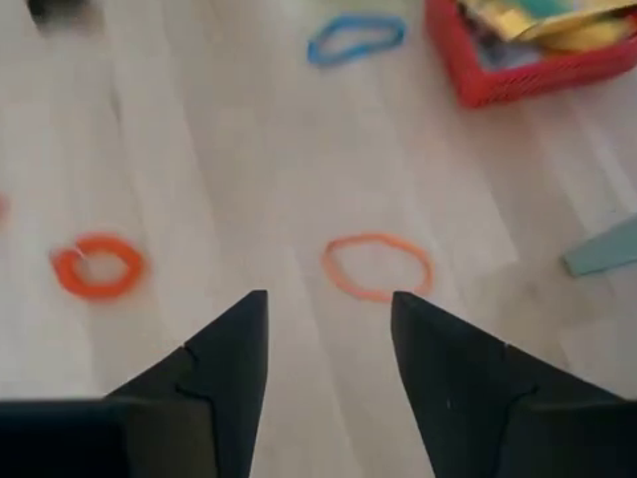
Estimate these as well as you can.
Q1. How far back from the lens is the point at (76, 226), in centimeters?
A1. ~28.8 centimeters.

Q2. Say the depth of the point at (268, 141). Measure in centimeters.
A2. ~30.9 centimeters.

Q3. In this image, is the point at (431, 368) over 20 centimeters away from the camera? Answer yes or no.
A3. No.

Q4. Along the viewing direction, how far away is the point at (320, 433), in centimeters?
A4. ~25.5 centimeters.

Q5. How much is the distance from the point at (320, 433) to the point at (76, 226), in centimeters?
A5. ~21.2 centimeters.

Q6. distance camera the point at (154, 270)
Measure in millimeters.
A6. ~281 millimeters.

